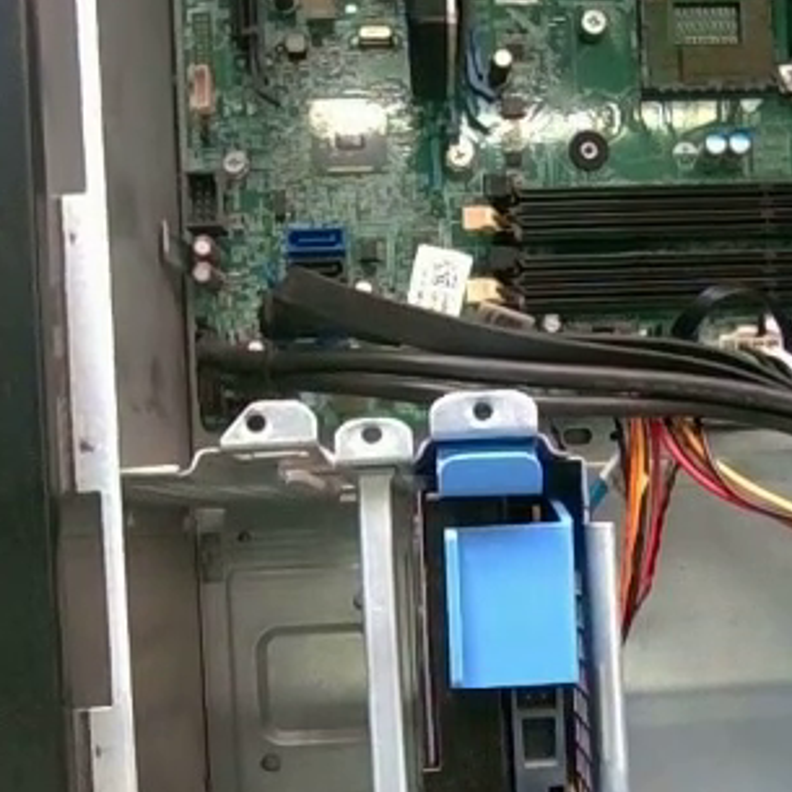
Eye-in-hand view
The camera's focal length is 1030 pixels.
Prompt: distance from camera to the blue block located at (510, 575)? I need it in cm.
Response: 16.6

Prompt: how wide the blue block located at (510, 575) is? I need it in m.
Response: 0.021

